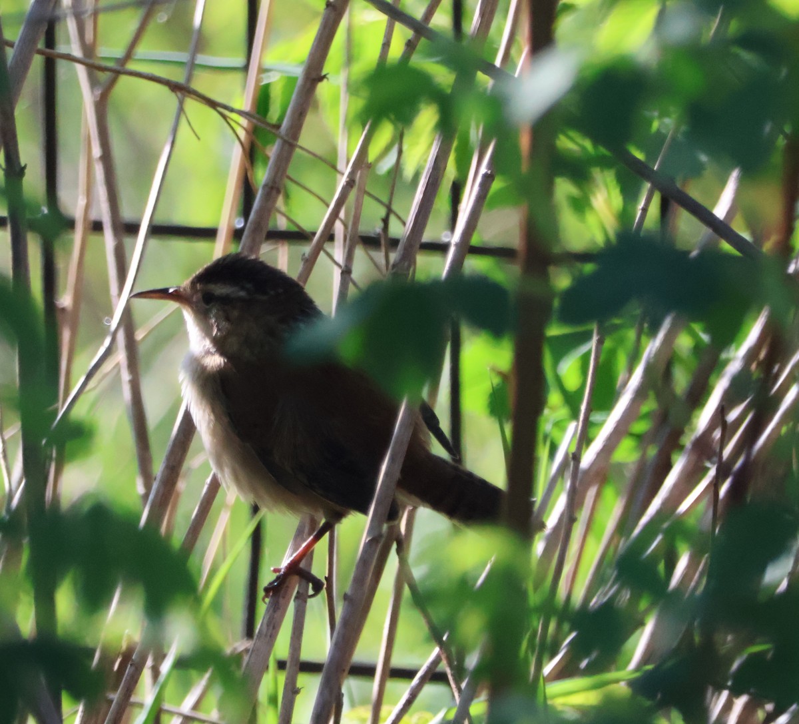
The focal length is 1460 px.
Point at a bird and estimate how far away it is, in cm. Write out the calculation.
Location: (298, 412)
Opposite edges: (164, 288), (496, 521)
Span in pixels = √((496 − 164)² + (521 − 288)²) = 406 px
Physical span ≈ 12.7 cm
Distance = focal length × physical span / span in pixels = 1460 × 12.7 / 406 = 45.7 cm
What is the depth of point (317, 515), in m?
0.472
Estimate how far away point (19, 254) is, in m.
0.326
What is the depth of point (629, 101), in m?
0.244
